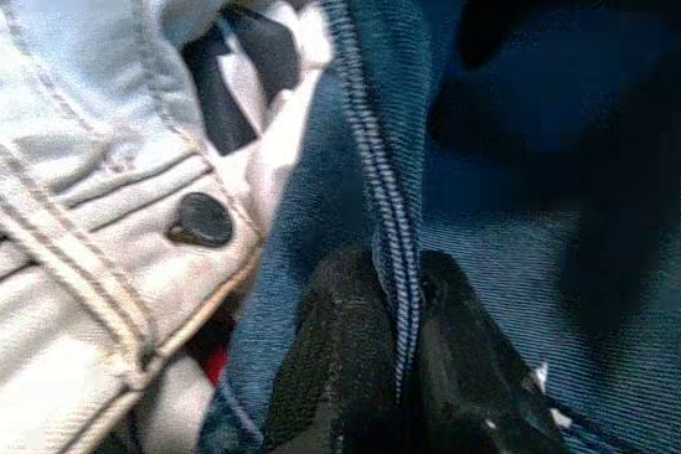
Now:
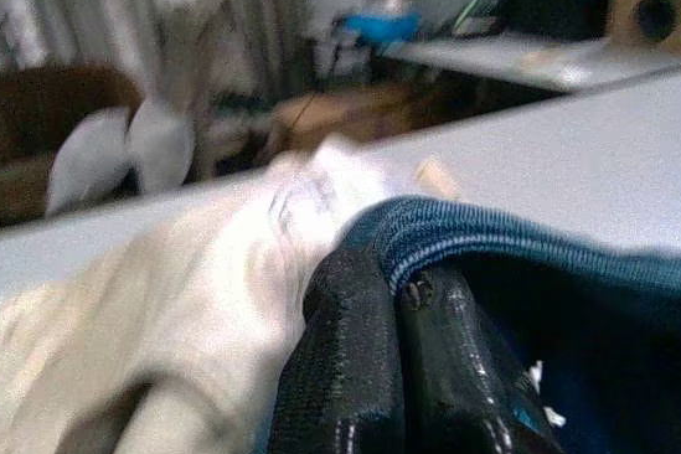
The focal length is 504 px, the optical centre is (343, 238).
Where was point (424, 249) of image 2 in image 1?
moved
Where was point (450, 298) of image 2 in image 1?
on the gripper
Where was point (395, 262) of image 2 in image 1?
on the gripper
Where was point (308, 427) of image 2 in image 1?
on the gripper
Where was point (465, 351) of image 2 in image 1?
on the gripper
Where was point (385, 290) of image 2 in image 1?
on the gripper
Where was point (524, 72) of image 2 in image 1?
out of view
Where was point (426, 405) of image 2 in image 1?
on the gripper
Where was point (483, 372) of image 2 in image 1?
on the gripper
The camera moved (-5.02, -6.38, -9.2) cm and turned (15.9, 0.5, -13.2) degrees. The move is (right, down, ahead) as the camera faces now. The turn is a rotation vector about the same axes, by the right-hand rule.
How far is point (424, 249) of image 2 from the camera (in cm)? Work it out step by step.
Same point in image 1: it moved, so can't triangulate
Depth by eye ~ 8.5 cm
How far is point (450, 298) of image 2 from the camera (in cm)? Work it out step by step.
Same point in image 1: it moves with the camera, so can't triangulate
Depth by eye ~ 7.4 cm
